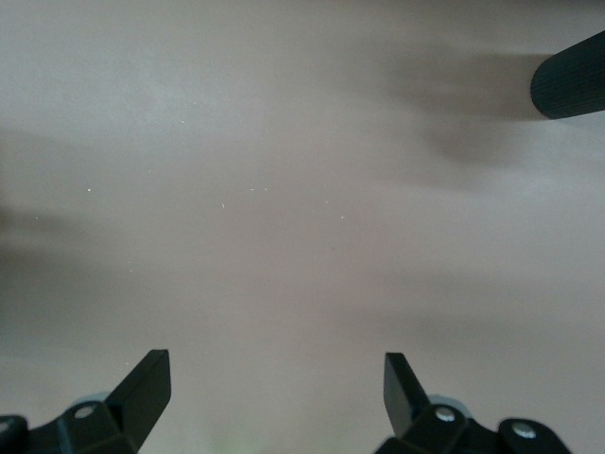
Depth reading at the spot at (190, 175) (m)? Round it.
about 0.59 m
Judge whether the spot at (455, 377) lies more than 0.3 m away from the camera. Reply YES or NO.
YES
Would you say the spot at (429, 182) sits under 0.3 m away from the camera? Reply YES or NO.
NO
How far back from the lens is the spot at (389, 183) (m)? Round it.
about 0.59 m
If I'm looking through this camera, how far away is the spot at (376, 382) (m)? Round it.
about 0.64 m
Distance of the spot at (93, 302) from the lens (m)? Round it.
about 0.62 m
